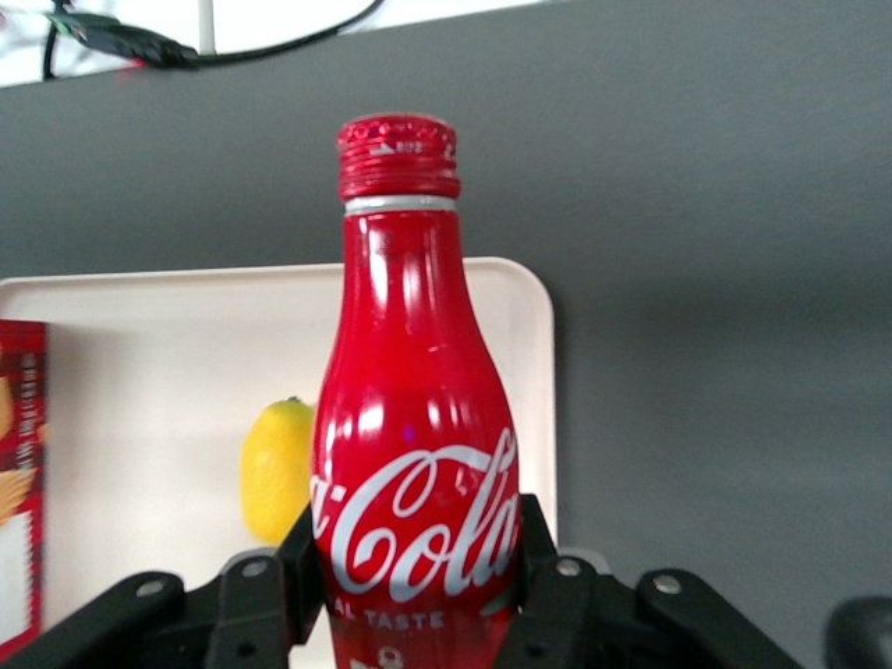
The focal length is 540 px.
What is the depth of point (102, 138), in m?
0.36
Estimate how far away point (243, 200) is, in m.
0.34
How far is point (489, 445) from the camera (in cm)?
11.1
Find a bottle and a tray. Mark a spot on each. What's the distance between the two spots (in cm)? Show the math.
Bottle: at (411, 418), depth ≈ 10.6 cm
Tray: at (154, 363), depth ≈ 34.1 cm
Offset in the image plane ≈ 18.3 cm
Depth offset = 34.1 - 10.6 = 23.5 cm
Total distance = √(offset in the image plane² + depth offset²) = √(18.3² + 23.5²) = 29.8 cm
